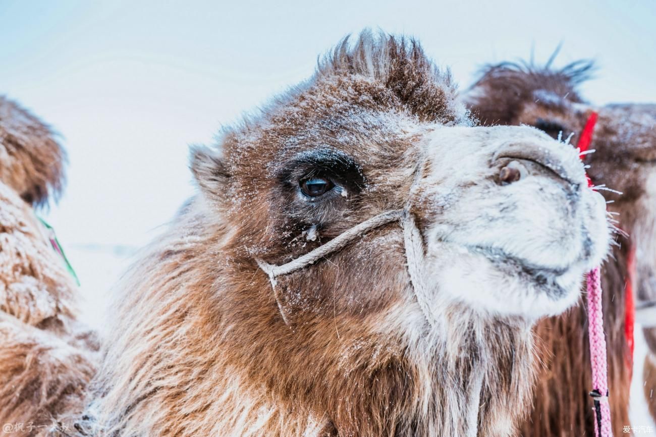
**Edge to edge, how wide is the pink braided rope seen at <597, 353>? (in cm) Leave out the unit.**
2.0

